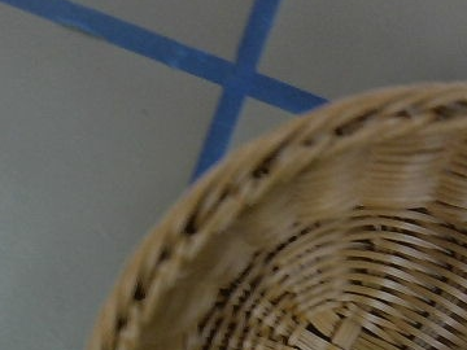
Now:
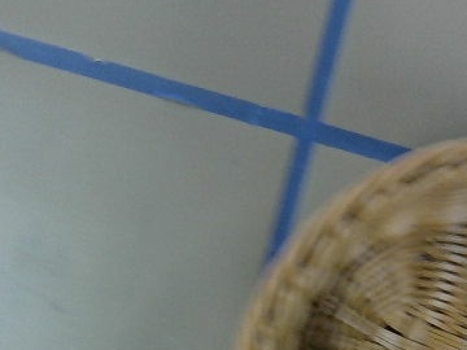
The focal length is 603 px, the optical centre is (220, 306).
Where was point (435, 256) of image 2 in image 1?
[379, 245]
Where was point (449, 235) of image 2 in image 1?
[400, 221]
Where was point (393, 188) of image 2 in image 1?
[323, 141]
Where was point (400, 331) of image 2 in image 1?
[326, 334]
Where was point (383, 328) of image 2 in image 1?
[305, 329]
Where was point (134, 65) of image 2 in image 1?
out of view
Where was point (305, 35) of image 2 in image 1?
out of view
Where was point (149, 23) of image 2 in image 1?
out of view
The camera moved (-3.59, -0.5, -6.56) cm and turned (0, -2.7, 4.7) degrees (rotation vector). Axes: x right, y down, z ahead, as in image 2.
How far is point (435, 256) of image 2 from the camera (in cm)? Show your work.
Match in image 1: (379, 245)
Lens distortion: small
Without the rotation = (379, 245) rotated by (0, 2.7, -4.7) degrees = (404, 230)
Disparity in x = 404 - 435 = -31 px
Pixels from centre = 404 - 220 = 184 px
Depth = (focal length * move right - pixels from centre * move ahead) / disparity = (603 * (-3.59) - 184 * (-6.56)) / (-31) = (-2164.77 - (-1207.04)) / (-31) = -957.73 / (-31) = 30.9 cm
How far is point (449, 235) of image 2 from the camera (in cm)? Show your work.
Match in image 1: (400, 221)
Lens distortion: small
Without the rotation = (400, 221) rotated by (0, 2.7, -4.7) degrees = (424, 204)
Disparity in y = 204 - 235 = -31 px
Pixels from centre = 204 - 306 = -102 px
Depth = (focal length * move down - pixels from centre * move ahead) / disparity = (603 * (-0.5) - (-102) * (-6.56)) / (-31) = (-301.5 - 669.12) / (-31) = -970.62 / (-31) = 31.3 cm
